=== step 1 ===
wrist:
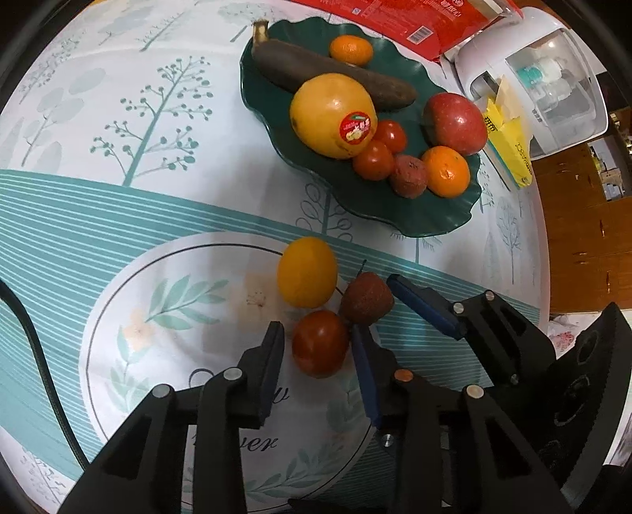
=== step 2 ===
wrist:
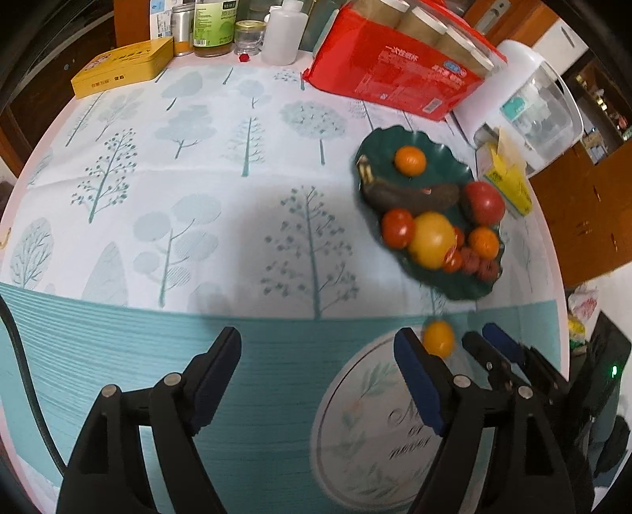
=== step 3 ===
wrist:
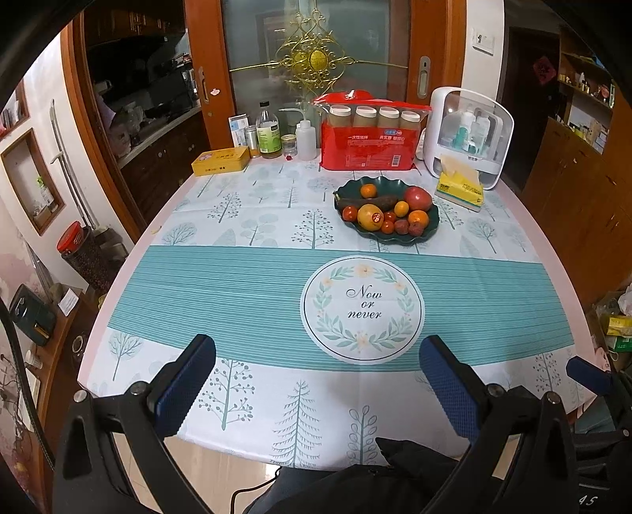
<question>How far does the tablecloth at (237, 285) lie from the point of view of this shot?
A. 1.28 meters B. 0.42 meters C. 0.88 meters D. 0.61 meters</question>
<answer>B. 0.42 meters</answer>
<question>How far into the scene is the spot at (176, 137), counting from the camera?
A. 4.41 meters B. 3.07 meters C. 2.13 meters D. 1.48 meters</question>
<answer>D. 1.48 meters</answer>
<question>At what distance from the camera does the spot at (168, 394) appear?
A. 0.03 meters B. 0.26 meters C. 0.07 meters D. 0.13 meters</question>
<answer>C. 0.07 meters</answer>
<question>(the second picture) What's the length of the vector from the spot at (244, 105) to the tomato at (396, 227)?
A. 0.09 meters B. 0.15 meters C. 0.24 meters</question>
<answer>C. 0.24 meters</answer>
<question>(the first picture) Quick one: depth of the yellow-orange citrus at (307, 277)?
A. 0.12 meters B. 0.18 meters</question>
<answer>A. 0.12 meters</answer>
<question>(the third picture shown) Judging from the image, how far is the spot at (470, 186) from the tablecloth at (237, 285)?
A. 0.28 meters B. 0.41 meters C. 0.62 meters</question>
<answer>C. 0.62 meters</answer>
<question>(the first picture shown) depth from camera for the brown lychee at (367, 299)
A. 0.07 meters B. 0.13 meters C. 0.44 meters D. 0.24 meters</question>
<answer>B. 0.13 meters</answer>
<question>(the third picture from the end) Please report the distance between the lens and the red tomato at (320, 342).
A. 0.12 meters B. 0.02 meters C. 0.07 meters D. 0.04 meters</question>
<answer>A. 0.12 meters</answer>
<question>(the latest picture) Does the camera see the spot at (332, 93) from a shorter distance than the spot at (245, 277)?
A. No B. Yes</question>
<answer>A. No</answer>
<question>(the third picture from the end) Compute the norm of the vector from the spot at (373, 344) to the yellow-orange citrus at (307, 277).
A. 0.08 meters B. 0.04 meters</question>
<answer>B. 0.04 meters</answer>
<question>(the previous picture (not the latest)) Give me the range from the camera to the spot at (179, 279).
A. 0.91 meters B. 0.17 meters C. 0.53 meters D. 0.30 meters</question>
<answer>B. 0.17 meters</answer>
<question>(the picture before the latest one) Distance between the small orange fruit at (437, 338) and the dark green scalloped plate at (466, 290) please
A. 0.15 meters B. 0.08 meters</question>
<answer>B. 0.08 meters</answer>
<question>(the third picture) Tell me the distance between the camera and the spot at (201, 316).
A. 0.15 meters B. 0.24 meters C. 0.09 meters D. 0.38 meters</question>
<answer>D. 0.38 meters</answer>
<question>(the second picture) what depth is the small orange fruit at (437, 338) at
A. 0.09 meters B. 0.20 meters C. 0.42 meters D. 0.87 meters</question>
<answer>B. 0.20 meters</answer>
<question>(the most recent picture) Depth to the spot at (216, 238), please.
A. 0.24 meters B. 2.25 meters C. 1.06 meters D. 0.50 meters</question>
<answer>D. 0.50 meters</answer>
